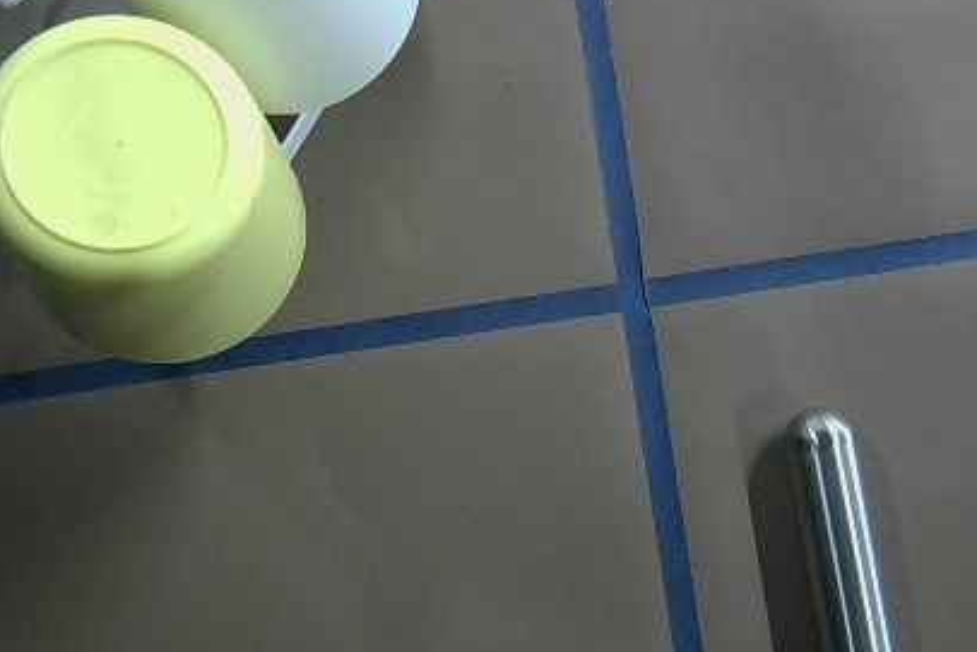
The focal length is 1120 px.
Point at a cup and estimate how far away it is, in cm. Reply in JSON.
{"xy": [138, 191], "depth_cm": 22.5}
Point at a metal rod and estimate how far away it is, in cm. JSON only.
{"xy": [829, 463], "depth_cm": 35.9}
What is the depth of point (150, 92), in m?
0.227
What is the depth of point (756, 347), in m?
0.378
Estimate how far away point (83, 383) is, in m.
0.379
